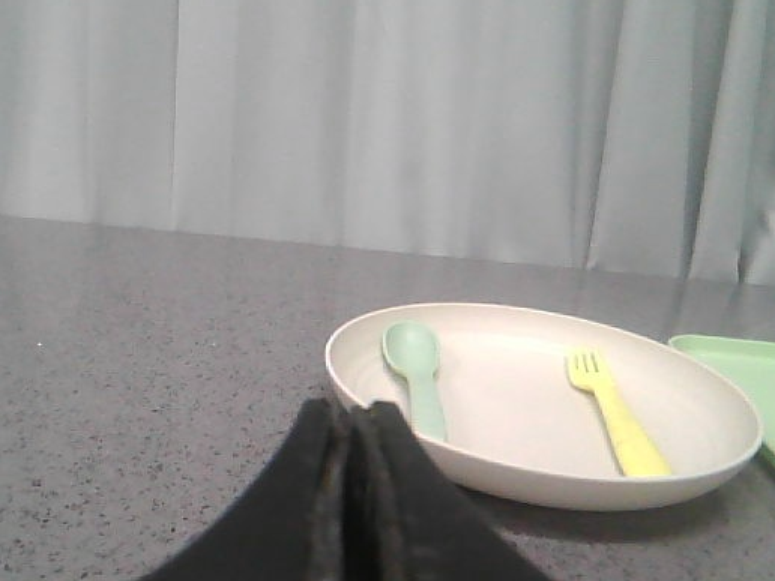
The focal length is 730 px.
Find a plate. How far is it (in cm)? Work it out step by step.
Position in the image: (527, 442)
Edge pixels: (327, 365), (755, 450)
Size in the image = √((755 − 327)² + (450 − 365)²) = 436 px
Physical size ≈ 20.5 cm
Depth = focal length × physical size ÷ size in the image = 730 × 20.5 ÷ 436 = 34.3 cm
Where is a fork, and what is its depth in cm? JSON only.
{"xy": [637, 454], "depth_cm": 35.4}
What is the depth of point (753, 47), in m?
0.711
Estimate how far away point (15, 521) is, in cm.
28.5
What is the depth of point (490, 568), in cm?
7.3
